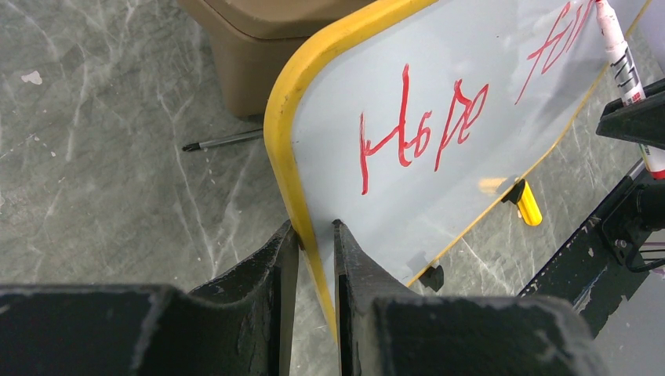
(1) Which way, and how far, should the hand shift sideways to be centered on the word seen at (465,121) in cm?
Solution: right: 7.2
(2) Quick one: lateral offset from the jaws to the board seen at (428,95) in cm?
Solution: right: 4.3
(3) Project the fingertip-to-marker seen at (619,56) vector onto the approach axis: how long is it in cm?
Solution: 10.3
